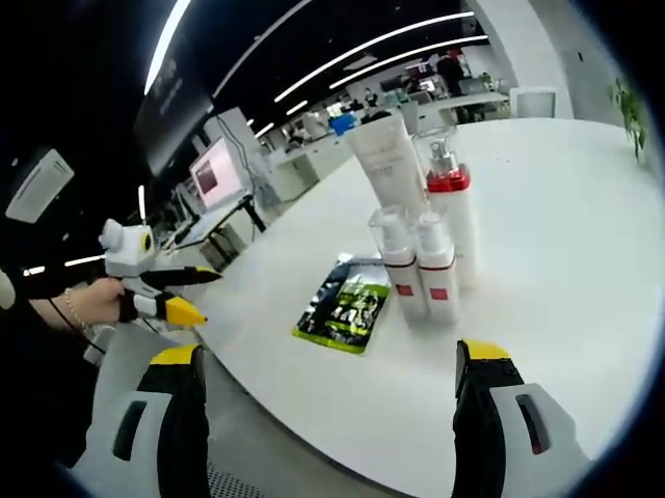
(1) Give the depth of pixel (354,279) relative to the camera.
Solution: Approximately 0.315 metres.
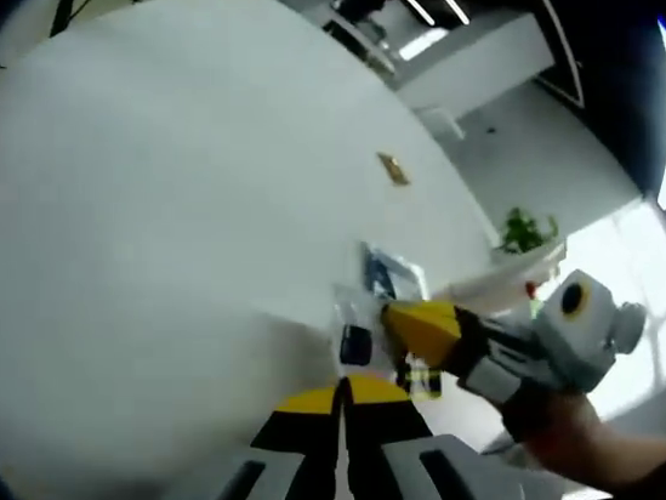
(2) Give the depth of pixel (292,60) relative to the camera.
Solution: Approximately 0.349 metres.
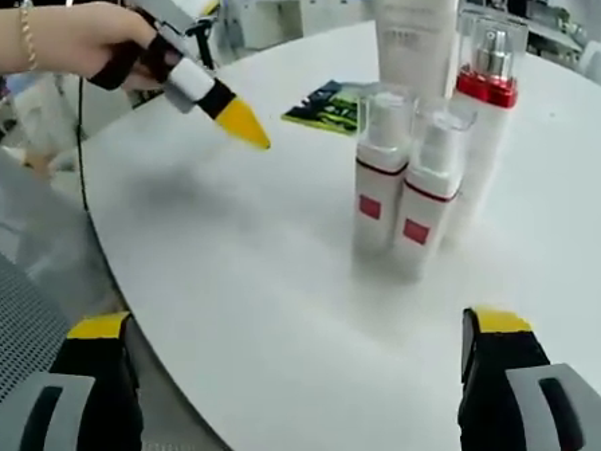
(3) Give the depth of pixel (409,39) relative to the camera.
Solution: Approximately 0.138 metres.
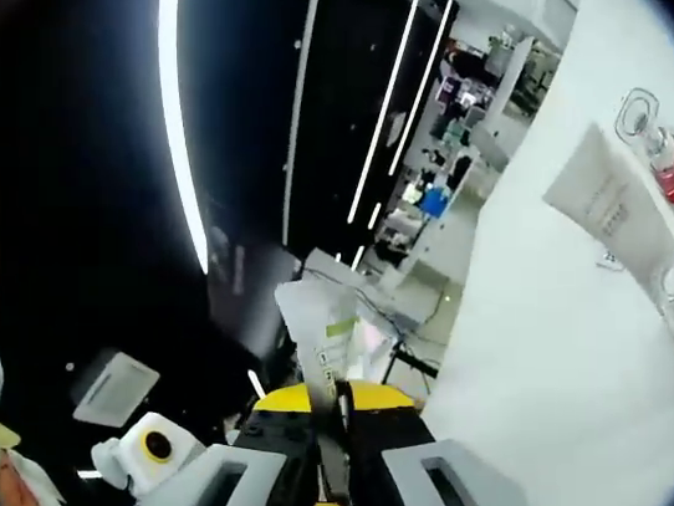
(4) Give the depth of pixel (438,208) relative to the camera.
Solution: Approximately 2.704 metres.
